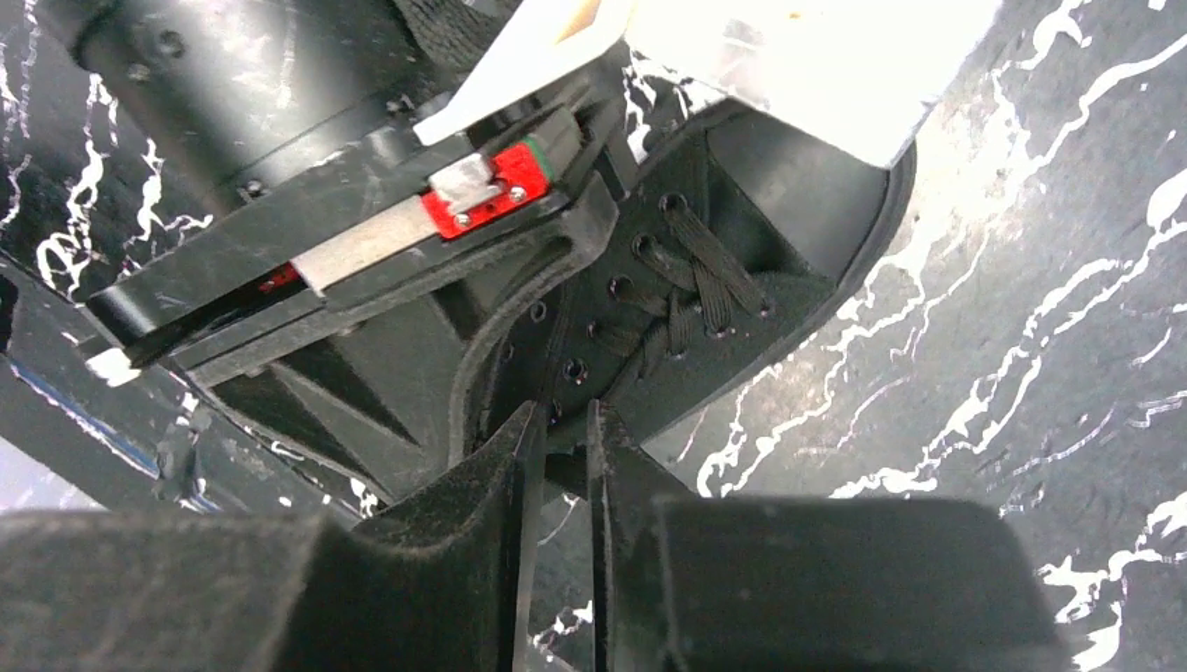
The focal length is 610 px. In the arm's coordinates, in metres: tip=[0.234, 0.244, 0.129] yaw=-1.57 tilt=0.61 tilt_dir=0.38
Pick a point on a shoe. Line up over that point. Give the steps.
Shoe: at (760, 217)
Spot straight below the gripper: (614, 338)
Offset right in the picture ~ 0.045 m
Offset up in the picture ~ 0.041 m
Picture right, in the arm's axes = (cos(yaw), sin(yaw)) = (cos(-1.57), sin(-1.57)) = (0.001, -1.000)
Picture up, in the arm's axes = (-sin(yaw), cos(yaw)) = (1.000, 0.001)
Move = offset right * picture right + offset up * picture up = 0.045 * (0.001, -1.000) + 0.041 * (1.000, 0.001) = (0.041, -0.045) m
Goal = tip + move = (0.234, 0.244) + (0.041, -0.045) = (0.275, 0.199) m
Length of the move = sqrt(0.041**2 + (-0.045)**2) = 0.061 m
Lined up already (within 0.02 m)? 0.061 >= 0.02, so no
